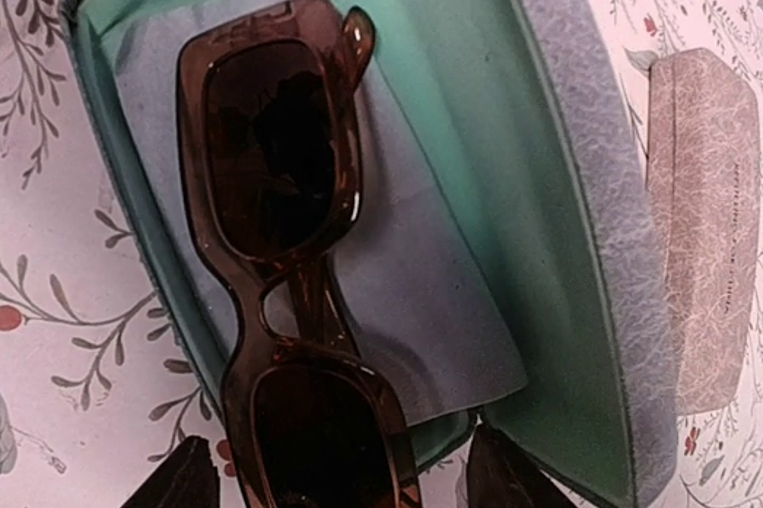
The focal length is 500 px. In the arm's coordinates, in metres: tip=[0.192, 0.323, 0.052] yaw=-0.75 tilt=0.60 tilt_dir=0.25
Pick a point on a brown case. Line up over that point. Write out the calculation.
Brown case: at (705, 111)
Where the gripper would land: (330, 445)
Error right in the picture ~ 0.169 m
Error up in the picture ~ 0.090 m
Picture right, in the arm's axes = (cos(yaw), sin(yaw)) = (cos(-0.75), sin(-0.75)) = (0.732, -0.682)
Picture up, in the arm's axes = (-sin(yaw), cos(yaw)) = (0.682, 0.732)
Move = error right * picture right + error up * picture up = 0.169 * (0.732, -0.682) + 0.090 * (0.682, 0.732) = (0.185, -0.049) m
Target = tip + move = (0.192, 0.323) + (0.185, -0.049) = (0.377, 0.274) m
Length of the move = sqrt(0.185**2 + (-0.049)**2) = 0.191 m
Lined up already (within 0.02 m)? 0.191 >= 0.02, so no
